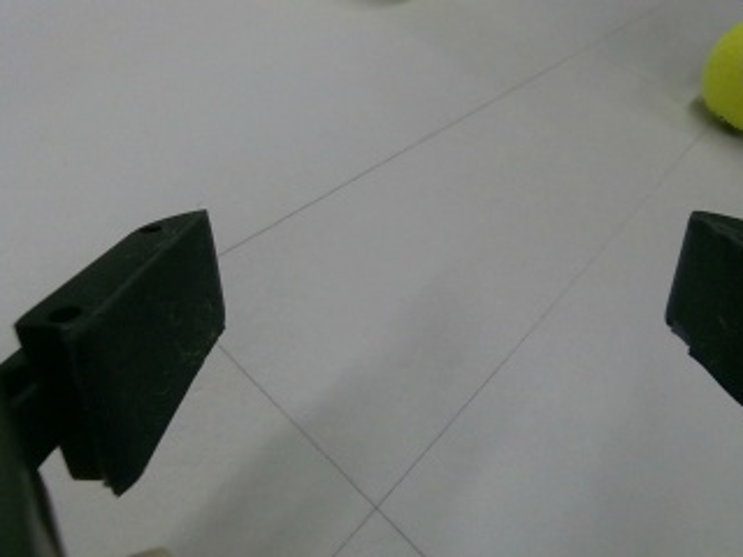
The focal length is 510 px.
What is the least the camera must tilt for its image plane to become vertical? 52°.
